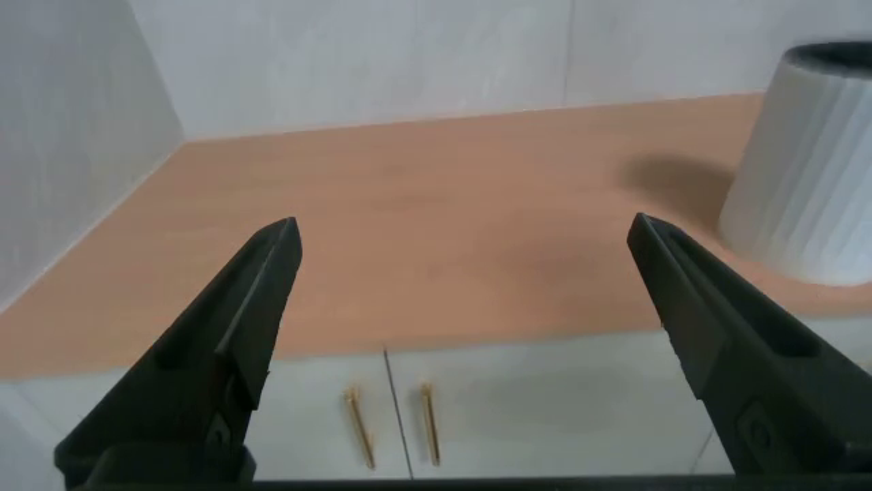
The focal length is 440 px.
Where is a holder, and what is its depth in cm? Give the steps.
Location: (804, 164)
Endpoints: (795, 47), (795, 277)
Size in the image = 277 - 47 = 230 px
Physical size ≈ 22.1 cm
Depth = focal length * physical size / size in the image = 440 * 22.1 / 230 = 42.3 cm
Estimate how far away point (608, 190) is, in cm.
61.8
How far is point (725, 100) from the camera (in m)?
0.890
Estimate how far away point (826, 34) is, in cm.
83.5
